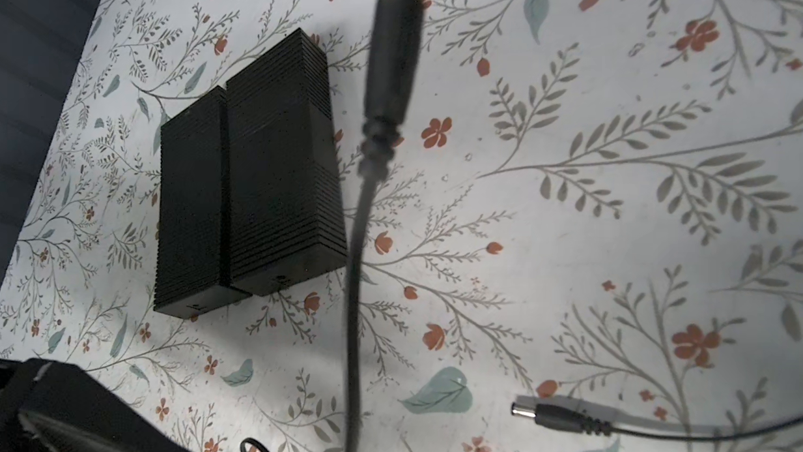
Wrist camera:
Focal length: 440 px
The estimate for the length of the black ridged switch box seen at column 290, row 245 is 14.4 centimeters.
